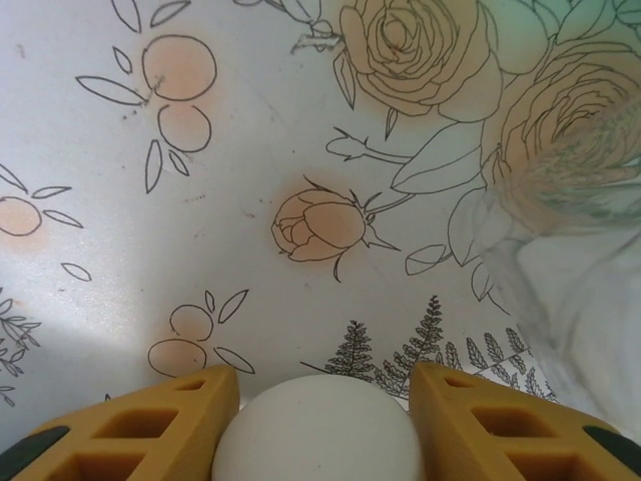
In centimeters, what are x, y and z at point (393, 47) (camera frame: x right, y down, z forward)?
(1.3, -3.5, 7.1)

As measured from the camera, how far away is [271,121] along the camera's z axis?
0.074 meters

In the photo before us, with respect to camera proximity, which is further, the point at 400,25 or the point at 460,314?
the point at 460,314

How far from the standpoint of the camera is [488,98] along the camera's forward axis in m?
0.076

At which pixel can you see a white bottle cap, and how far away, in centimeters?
(315, 437), 7.3 centimeters

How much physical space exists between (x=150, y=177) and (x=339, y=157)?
0.036 metres

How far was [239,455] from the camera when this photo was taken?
0.236 feet

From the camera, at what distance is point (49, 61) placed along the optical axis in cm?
6.6

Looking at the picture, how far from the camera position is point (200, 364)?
0.091 metres

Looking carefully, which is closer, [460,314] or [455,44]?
[455,44]

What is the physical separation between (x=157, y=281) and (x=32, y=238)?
0.96 inches

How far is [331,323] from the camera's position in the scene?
3.57 inches

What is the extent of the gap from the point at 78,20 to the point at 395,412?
0.295 ft

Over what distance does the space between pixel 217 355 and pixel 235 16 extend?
6.9 centimetres

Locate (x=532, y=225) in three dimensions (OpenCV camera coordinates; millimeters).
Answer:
(47, -3, 88)

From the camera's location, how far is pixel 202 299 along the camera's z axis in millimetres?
85

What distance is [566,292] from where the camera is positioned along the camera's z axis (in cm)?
9.5
